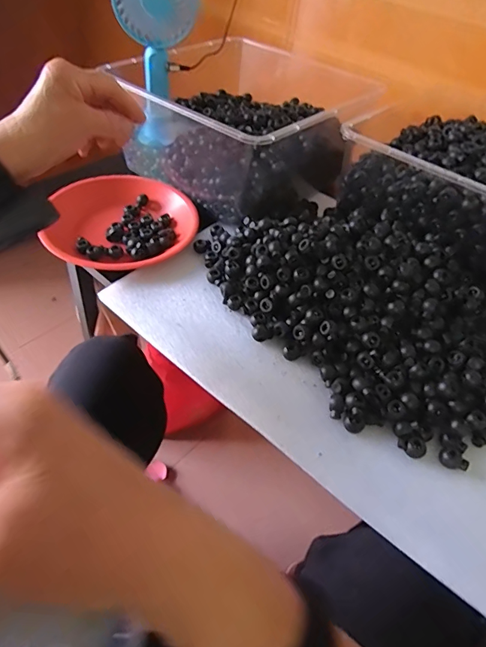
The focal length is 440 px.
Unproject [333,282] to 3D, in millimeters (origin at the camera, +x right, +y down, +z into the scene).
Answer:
(93, -43, 457)

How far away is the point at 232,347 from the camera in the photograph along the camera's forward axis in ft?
1.468

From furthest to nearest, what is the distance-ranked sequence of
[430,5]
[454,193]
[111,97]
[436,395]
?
[430,5] > [454,193] > [436,395] > [111,97]

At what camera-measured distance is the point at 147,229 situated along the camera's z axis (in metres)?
0.555

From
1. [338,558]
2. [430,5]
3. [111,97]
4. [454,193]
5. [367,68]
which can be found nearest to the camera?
[111,97]

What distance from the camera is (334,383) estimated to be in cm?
41.7

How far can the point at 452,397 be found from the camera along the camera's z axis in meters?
0.403

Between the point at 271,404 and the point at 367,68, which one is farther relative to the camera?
the point at 367,68

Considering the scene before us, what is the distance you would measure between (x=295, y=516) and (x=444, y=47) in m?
1.025

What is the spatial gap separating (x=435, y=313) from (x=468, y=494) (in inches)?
6.33

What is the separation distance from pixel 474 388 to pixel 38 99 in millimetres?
455

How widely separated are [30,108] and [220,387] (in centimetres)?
29.2

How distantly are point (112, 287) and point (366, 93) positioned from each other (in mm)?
722

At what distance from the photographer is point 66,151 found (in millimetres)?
363

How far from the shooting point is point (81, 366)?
680 mm

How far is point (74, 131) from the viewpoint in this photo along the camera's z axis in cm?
35.5

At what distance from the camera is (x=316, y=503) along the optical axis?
1.048 metres

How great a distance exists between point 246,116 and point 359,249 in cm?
26.4

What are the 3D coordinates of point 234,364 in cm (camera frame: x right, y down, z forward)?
(-0.9, 4.0, 43.6)

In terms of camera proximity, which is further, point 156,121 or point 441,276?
point 156,121

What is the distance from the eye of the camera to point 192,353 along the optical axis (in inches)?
17.18

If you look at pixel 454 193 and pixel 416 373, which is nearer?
pixel 416 373

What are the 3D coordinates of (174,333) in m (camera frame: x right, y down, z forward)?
(-0.072, 0.010, 0.453)
